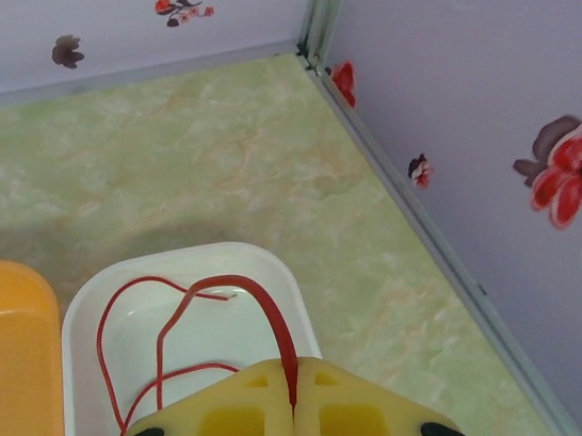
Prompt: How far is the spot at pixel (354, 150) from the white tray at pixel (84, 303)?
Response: approximately 12.6 in

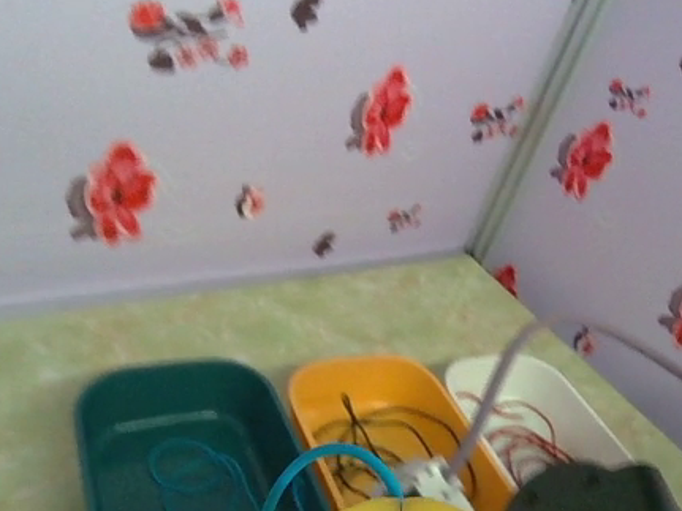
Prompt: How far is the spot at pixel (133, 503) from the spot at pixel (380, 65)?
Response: approximately 21.3 in

